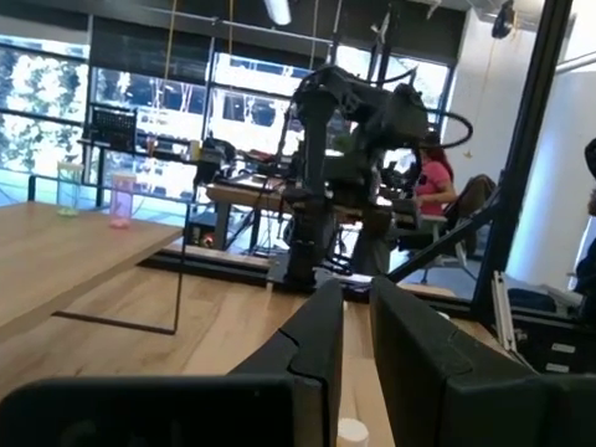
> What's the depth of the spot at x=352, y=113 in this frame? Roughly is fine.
It's about 0.6 meters away.
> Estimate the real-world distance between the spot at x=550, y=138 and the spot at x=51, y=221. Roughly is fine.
roughly 4.5 meters
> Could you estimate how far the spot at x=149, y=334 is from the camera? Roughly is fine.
I'd estimate 0.5 meters.
